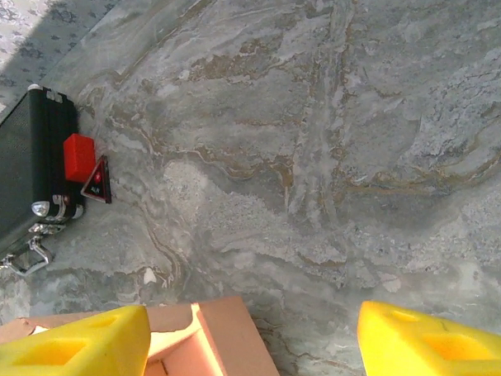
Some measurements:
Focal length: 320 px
(1) Advancing 5.3 centimeters: do the gripper fingertips stop short of the cardboard at x=200, y=330?
[A] Yes
[B] No
Solution: A
(2) Judging by the image, which way, down or up, should the cardboard at x=200, y=330 go to reach the black case at x=31, y=201?
[A] up
[B] down
Solution: A
(3) Is the cardboard at x=200, y=330 horizontally offset to the right of the gripper?
[A] No
[B] Yes
Solution: A
(4) On which side of the black case at x=31, y=201 does the gripper appear in the picture, right or left?
[A] right
[B] left
Solution: A
(5) Does a forward translation of 20 centimeters carry the gripper's fingertips past the point level with the black case at x=31, y=201?
[A] Yes
[B] No
Solution: B
